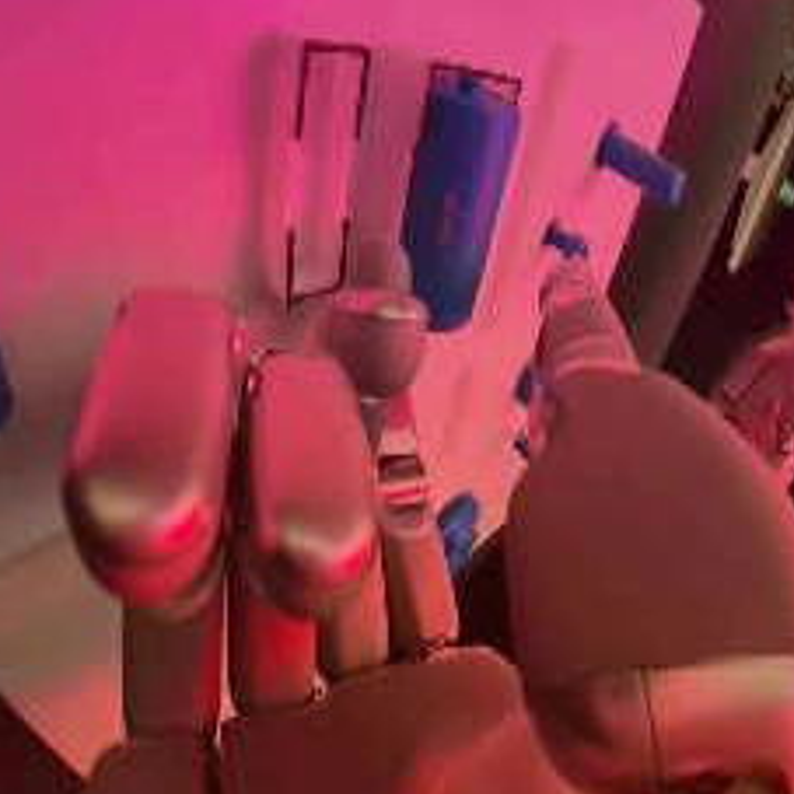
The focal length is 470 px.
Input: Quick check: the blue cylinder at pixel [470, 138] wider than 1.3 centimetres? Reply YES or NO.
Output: YES
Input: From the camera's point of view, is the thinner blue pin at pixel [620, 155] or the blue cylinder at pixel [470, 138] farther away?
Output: the thinner blue pin
